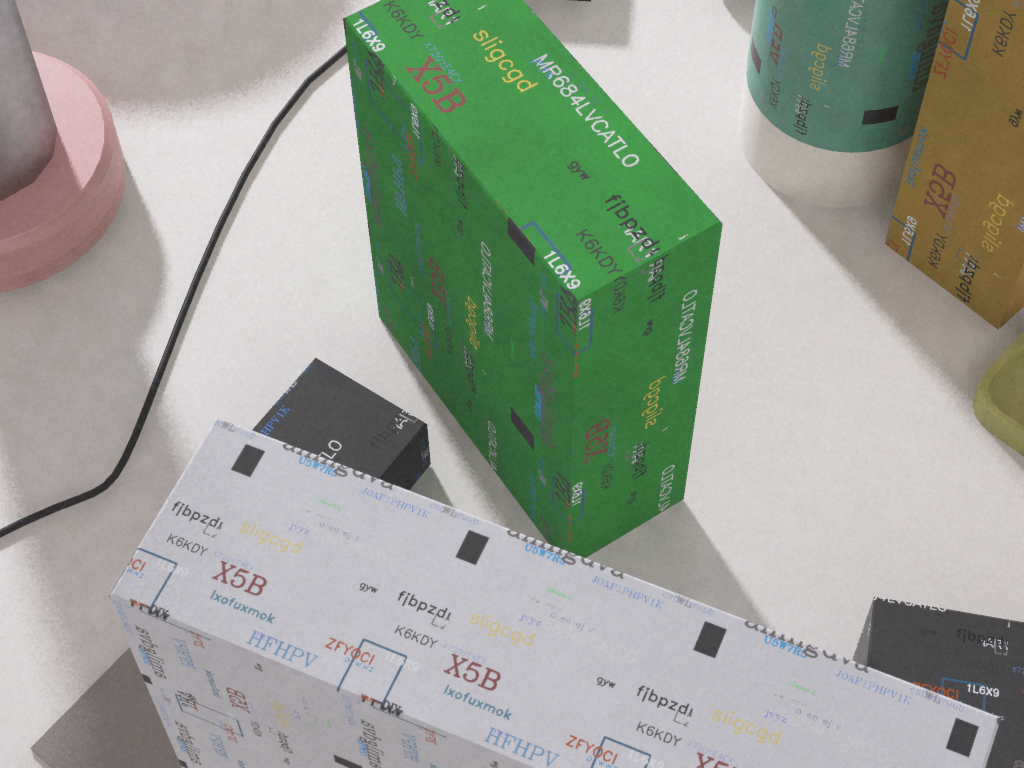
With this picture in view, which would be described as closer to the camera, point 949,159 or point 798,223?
point 949,159

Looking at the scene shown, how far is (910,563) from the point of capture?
77.6cm

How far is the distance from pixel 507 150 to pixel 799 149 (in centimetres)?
23.8

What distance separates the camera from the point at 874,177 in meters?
0.856

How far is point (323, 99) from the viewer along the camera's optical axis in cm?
90.8

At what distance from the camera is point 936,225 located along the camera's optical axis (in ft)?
2.696

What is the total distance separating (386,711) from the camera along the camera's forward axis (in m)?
0.415

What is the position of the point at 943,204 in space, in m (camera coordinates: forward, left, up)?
(0.809, -0.183, 0.076)

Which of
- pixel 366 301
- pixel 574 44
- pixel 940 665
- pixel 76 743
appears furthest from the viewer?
pixel 574 44

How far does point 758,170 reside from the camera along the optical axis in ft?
2.886

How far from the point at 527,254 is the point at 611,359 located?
2.04 inches

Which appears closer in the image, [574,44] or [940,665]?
[940,665]

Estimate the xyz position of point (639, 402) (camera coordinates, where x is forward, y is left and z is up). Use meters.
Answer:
(0.696, -0.046, -0.007)

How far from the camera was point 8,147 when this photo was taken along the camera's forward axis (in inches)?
32.02

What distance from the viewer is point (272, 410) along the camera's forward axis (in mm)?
777

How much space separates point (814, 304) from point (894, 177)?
73 millimetres

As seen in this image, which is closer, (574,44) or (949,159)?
(949,159)

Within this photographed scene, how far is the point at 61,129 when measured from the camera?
33.66 inches

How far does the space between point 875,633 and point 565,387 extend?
14.4cm

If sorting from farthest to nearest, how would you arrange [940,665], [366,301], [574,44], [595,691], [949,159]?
[574,44]
[366,301]
[949,159]
[940,665]
[595,691]

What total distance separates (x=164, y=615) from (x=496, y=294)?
27.7 cm

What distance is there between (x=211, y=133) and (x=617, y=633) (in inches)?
20.90

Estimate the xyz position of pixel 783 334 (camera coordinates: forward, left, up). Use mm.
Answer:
(835, -119, 22)
